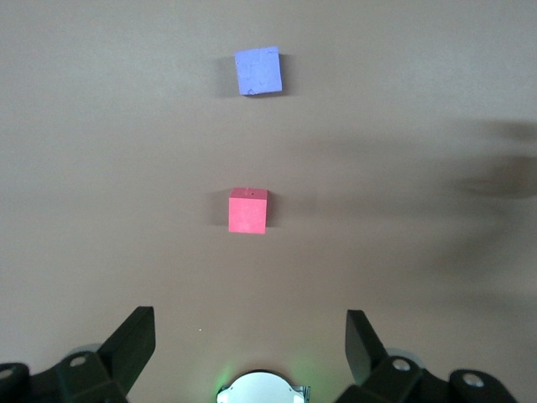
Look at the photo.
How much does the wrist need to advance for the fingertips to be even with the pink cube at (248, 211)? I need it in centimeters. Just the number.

36.1

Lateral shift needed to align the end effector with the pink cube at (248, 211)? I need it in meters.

left: 0.026

